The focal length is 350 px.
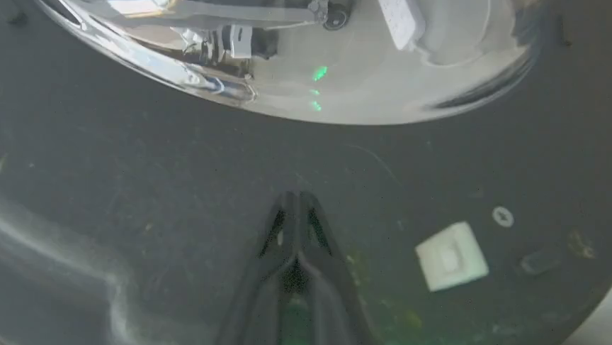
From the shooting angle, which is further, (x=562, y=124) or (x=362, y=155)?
(x=562, y=124)

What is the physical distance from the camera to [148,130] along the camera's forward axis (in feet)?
0.396

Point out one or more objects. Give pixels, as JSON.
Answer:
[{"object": "bulging clear glass bowl", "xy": [275, 21]}]

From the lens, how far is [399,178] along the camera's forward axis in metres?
0.134

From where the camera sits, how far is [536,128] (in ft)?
0.525

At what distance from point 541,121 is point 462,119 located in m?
0.039

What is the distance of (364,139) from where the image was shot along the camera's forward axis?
0.460ft

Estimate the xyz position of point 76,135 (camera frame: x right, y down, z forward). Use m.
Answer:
(-0.078, -0.012, 0.113)

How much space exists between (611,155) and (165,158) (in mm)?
193

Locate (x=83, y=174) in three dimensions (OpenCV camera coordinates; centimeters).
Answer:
(-7.2, 0.0, 10.7)

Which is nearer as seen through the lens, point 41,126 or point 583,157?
point 41,126

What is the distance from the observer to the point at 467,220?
132 millimetres

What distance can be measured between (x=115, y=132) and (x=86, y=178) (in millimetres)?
19

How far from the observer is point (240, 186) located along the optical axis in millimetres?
118

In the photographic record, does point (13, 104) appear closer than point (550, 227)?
Yes

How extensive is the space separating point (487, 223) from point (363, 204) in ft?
0.160

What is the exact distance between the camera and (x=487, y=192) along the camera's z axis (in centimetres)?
14.0

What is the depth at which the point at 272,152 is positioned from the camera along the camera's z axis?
12.7 cm
